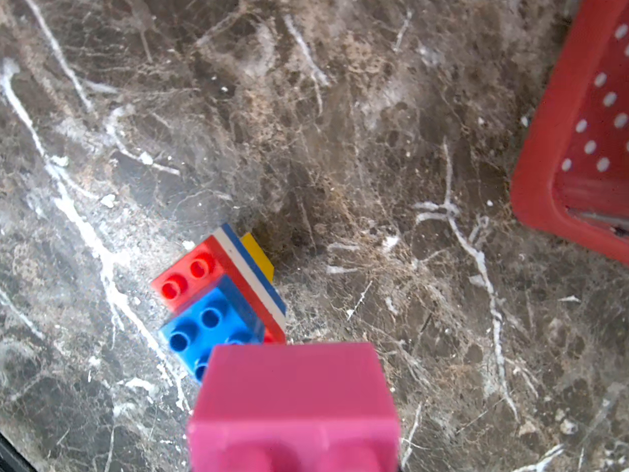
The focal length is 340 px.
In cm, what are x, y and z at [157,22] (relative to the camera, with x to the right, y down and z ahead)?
(-10.2, -12.8, 21.6)

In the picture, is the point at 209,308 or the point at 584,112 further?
the point at 584,112

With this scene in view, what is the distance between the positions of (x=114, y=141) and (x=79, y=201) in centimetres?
4.8

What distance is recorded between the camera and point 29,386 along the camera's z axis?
0.253m

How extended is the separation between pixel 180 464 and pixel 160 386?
0.070 m

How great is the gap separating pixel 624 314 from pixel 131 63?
0.408 m

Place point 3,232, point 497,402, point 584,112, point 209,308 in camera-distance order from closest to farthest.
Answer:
point 209,308, point 584,112, point 3,232, point 497,402

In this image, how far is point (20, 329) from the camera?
0.244m

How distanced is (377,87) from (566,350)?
248 mm

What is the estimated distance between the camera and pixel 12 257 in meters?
0.234

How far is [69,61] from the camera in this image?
0.215 metres

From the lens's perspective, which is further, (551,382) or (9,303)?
(551,382)

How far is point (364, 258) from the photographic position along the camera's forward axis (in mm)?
257

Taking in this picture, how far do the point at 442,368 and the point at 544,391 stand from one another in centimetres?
9.1

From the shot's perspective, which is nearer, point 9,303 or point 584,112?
point 584,112

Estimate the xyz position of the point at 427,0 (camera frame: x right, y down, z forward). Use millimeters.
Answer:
(72, -141, 229)

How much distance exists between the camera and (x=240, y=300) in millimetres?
148

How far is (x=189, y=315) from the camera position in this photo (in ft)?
0.439

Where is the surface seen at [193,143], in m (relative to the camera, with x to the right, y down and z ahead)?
(-0.084, -0.059, 0.232)

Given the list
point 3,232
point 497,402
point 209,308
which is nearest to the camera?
point 209,308

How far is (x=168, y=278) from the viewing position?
0.150 metres

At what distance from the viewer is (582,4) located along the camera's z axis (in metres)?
0.222

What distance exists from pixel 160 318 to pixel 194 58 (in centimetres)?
17.5
